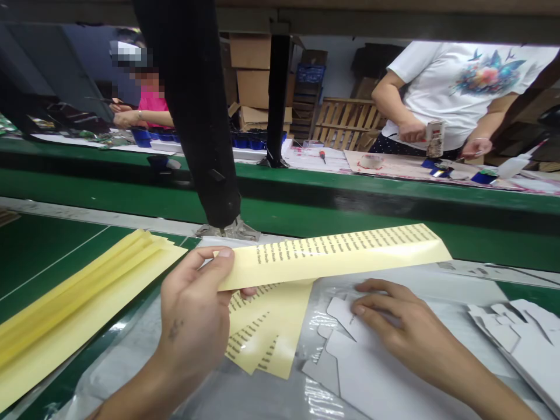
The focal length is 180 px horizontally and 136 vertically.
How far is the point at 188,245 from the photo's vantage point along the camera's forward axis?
334mm

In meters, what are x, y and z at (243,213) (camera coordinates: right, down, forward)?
(-0.085, 0.010, 0.434)

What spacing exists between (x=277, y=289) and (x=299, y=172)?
50.8cm

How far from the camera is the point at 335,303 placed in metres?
0.26

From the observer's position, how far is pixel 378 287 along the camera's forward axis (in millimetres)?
255

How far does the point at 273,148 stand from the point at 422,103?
2.080 ft

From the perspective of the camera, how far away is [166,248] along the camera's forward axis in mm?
313

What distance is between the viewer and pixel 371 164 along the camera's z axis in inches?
27.27

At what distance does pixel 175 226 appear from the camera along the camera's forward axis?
1.246ft

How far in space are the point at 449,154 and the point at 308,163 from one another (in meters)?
0.67

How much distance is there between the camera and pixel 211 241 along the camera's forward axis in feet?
1.10

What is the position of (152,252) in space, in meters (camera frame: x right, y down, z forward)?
(-0.207, 0.092, 0.298)

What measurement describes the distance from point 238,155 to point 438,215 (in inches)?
26.14

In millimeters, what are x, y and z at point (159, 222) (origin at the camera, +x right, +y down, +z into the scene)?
(-257, 34, 392)

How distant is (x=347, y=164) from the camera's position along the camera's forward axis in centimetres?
71.8

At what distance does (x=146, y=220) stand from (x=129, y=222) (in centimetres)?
2.8

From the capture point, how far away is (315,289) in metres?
0.27

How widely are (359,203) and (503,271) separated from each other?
307 mm
